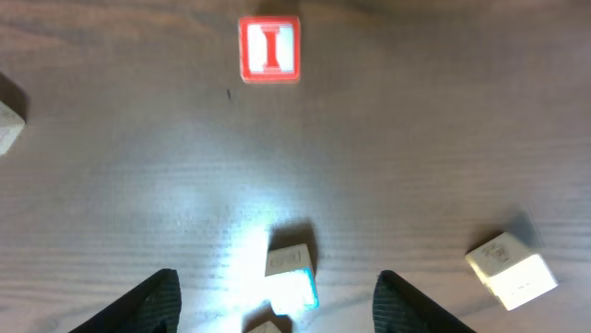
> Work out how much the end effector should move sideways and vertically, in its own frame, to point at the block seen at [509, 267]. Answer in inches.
right 5.6 inches; down 2.5 inches
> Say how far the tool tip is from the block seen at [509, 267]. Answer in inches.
approximately 6.9 inches
